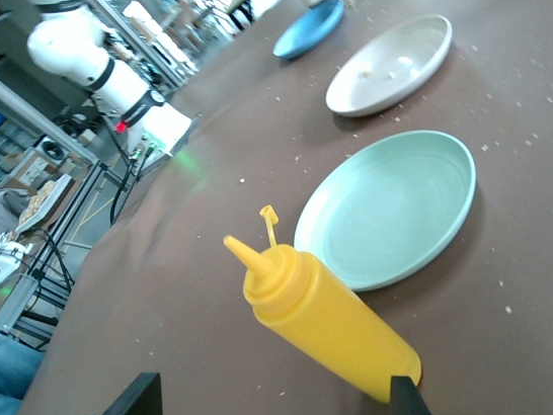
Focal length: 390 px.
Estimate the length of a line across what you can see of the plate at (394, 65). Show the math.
Physical span ≈ 19.2 cm
Edges: (331, 109), (450, 25)
Span in the image = √((450 − 331)² + (109 − 25)²) = 146 px
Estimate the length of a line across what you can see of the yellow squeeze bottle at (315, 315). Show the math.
Physical span ≈ 4.5 cm
Edges: (290, 341), (345, 285)
Span in the image = √((345 − 290)² + (341 − 285)²) = 78 px
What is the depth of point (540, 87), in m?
0.386
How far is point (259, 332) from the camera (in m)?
0.422
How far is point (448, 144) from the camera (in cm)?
38.3
